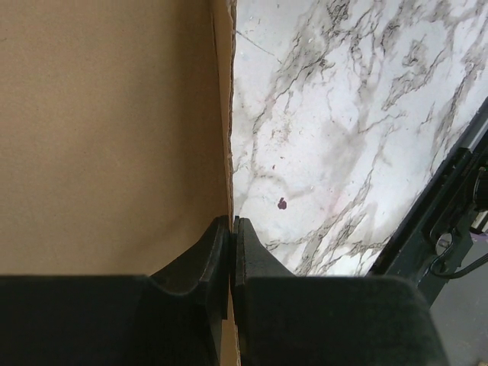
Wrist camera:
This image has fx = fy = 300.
the cardboard located at <114, 165> lateral offset from jaws:
Left: 6.0 cm.
forward reach from the gripper tips to the cardboard located at <114, 165>:
2.3 cm.
